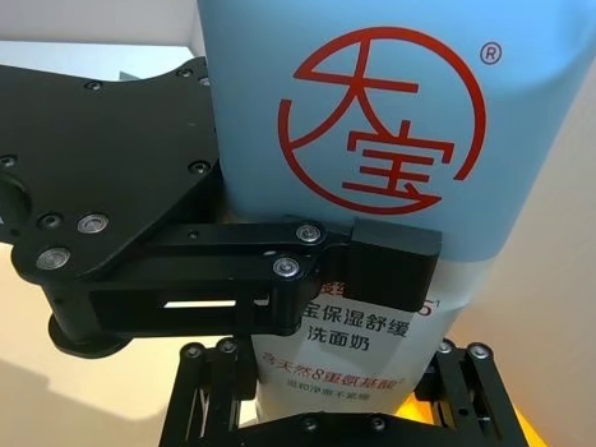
Query: Let me know the depth of the tube at (x=402, y=147).
Result: 8.8 cm.
Query: Distance of the spot at (x=252, y=93) from the lens?
Result: 8.7 cm.
Query: between the spot at (x=592, y=257) and the spot at (x=403, y=169) which is further from camera
Result: The spot at (x=592, y=257).
Query: The tube at (x=402, y=147) is how far from the spot at (x=477, y=23)?
Result: 2.4 cm.
Query: Distance of the spot at (x=458, y=263) from the lens?
Result: 10.5 cm.
Query: I'm trying to figure out if the spot at (x=477, y=23) or the spot at (x=135, y=162) is closer to the camera. Which?
Result: The spot at (x=477, y=23).
Query: Judging from the image, how far is the spot at (x=592, y=257) from the spot at (x=458, y=263)?
Result: 23.4 cm.
Query: Work out how far the spot at (x=65, y=277) is from the camera's viewpoint.
Result: 9.7 cm.
